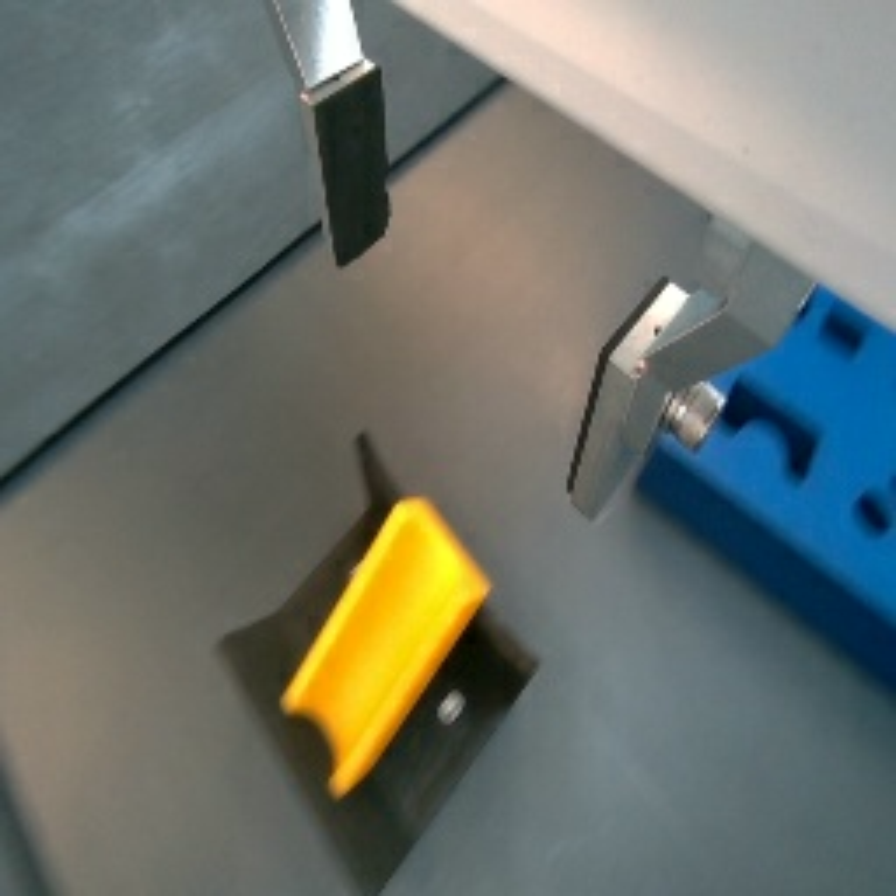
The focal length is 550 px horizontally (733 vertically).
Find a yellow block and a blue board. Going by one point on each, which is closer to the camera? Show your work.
Yellow block: at (407, 603), depth: about 26.0 cm
Blue board: at (796, 481), depth: about 30.9 cm
Compare the depths: 26.0 < 30.9
Closer: yellow block
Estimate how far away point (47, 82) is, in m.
0.329
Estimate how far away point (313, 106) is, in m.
0.134
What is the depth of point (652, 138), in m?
0.076
